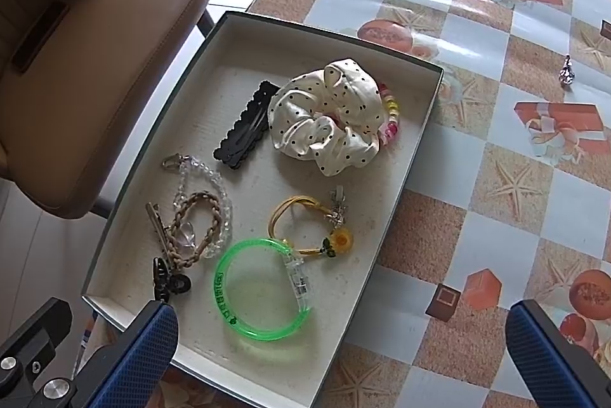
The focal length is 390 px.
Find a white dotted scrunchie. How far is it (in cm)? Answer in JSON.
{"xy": [326, 126], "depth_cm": 28.3}
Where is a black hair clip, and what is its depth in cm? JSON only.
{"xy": [245, 129], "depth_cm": 32.2}
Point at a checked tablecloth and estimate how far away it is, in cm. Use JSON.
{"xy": [542, 205], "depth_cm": 29.6}
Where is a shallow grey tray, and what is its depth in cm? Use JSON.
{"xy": [199, 65], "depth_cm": 32.8}
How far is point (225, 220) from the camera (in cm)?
30.4
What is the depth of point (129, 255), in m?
0.307
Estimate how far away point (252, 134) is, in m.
0.320
